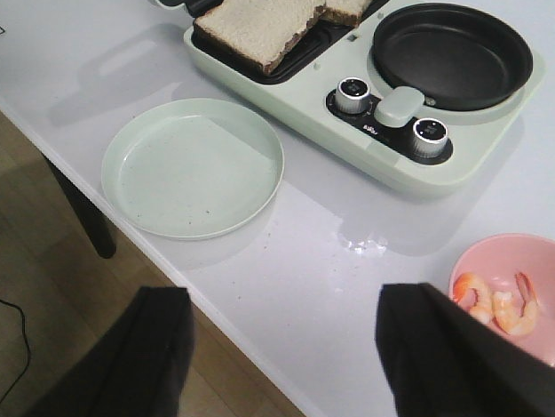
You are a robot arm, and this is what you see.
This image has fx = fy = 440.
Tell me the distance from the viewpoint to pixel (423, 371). 8.2 centimetres
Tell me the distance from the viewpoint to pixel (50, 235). 133.4 centimetres
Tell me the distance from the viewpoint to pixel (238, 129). 49.5 centimetres
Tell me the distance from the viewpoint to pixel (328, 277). 40.1 centimetres
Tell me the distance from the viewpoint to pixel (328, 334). 37.3 centimetres
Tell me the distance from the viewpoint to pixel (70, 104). 52.6 centimetres
